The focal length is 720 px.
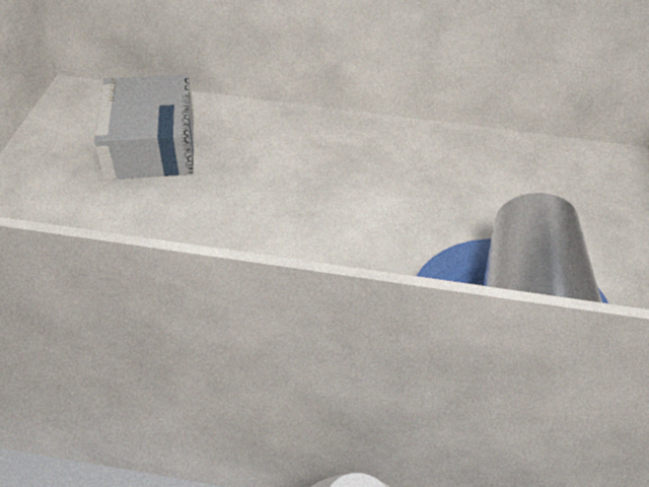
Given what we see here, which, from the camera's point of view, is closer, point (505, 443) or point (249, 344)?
point (249, 344)

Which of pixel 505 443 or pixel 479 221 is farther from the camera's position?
pixel 479 221

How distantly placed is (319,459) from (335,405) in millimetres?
61

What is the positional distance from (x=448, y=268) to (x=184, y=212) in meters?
0.226

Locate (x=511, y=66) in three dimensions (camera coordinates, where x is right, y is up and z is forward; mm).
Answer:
(169, 160, 650)

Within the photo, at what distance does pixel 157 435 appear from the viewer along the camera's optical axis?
0.416m

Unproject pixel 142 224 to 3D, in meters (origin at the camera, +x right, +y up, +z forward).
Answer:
(-0.152, 0.016, 0.600)

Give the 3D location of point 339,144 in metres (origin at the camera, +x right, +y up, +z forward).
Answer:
(0.014, 0.093, 0.678)

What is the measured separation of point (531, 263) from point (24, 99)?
49.5cm

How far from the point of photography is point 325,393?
1.156ft

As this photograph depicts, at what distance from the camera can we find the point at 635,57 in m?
0.624

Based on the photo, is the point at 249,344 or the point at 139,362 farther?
the point at 139,362

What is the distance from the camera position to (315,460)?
0.406 m

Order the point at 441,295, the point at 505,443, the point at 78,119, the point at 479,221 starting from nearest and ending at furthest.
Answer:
the point at 441,295 < the point at 505,443 < the point at 479,221 < the point at 78,119

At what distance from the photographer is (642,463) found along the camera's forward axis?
0.352 meters

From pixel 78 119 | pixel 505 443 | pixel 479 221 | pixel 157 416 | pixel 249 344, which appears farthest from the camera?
pixel 78 119

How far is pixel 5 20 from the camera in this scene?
2.080ft

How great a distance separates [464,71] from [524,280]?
0.274 metres

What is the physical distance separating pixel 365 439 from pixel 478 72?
400 mm

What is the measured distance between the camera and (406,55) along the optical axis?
0.659 m

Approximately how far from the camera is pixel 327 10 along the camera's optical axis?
2.098ft

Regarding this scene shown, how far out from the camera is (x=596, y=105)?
2.181 feet

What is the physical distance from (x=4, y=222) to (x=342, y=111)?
1.500ft
